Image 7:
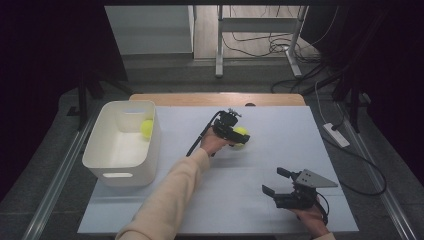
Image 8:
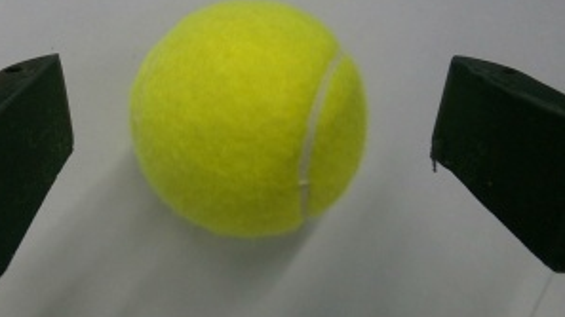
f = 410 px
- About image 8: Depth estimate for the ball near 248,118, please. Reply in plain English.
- In camera coordinates, the ball near 248,118 has a depth of 88 millimeters.
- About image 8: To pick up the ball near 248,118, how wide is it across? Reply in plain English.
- The ball near 248,118 measures 59 millimeters across.
